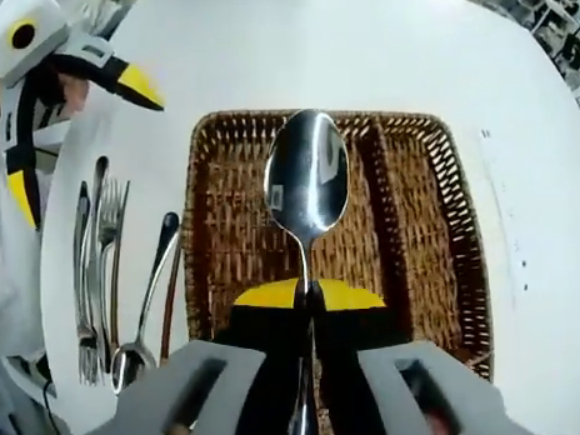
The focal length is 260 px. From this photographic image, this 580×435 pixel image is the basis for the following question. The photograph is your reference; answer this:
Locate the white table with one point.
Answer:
(389, 51)

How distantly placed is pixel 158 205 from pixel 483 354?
13.92 inches

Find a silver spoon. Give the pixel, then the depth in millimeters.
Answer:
[308,183], 135 millimeters

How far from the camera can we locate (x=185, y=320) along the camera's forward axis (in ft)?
0.726

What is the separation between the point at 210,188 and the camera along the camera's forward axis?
24.3cm

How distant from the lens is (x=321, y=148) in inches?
5.38

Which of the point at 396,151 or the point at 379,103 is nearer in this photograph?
the point at 396,151

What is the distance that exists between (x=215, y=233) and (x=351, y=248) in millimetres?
124

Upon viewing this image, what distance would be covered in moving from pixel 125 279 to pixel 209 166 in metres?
0.145

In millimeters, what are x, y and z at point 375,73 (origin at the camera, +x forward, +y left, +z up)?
(311, -118, 195)

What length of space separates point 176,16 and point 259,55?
192mm

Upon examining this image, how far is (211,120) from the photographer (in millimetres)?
217

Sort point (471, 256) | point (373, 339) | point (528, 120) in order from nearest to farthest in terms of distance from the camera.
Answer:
point (373, 339) → point (471, 256) → point (528, 120)

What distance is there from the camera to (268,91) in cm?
28.9

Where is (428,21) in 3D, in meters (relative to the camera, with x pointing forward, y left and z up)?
(0.367, -0.278, 0.379)

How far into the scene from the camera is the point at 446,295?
0.233 metres

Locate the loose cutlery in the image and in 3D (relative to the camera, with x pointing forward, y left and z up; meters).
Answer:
(95,264), at (0.222, 0.203, -0.060)

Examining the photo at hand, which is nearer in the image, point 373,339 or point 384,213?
point 373,339

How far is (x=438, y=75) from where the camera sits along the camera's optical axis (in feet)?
1.063

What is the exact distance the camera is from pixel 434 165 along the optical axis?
0.258 m
